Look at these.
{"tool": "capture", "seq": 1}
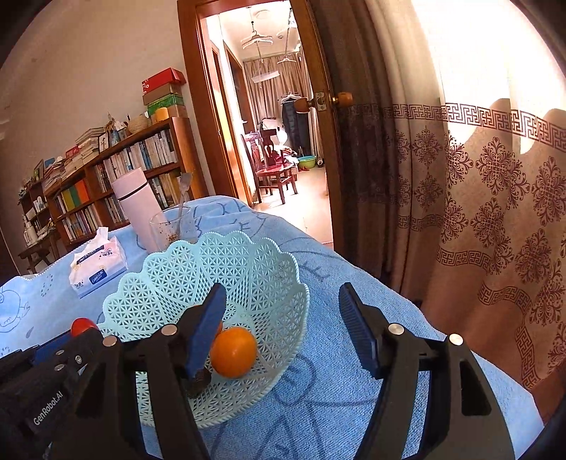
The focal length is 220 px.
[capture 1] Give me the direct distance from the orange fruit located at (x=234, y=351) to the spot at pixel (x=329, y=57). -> They're about 1031 millimeters apart.
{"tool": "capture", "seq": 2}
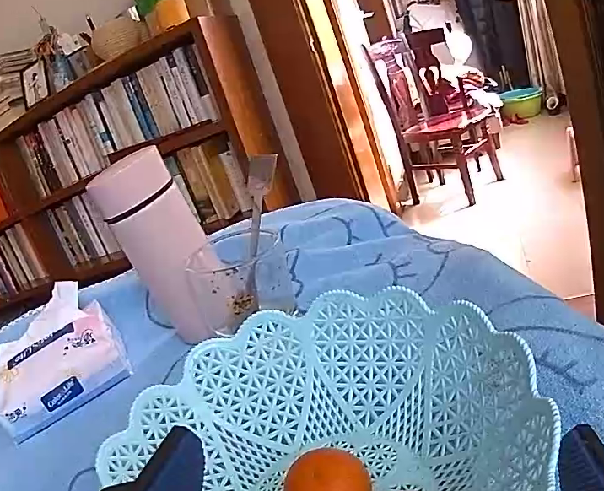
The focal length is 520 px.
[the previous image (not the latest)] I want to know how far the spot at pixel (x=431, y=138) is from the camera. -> I'd say 537 millimeters.
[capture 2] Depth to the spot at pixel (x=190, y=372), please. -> The camera is 282 millimeters from the spot at pixel (x=190, y=372).
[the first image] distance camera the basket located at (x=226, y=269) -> The depth is 246 millimeters.
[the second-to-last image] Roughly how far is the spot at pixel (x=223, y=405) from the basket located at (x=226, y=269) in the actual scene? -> They're about 158 millimeters apart.
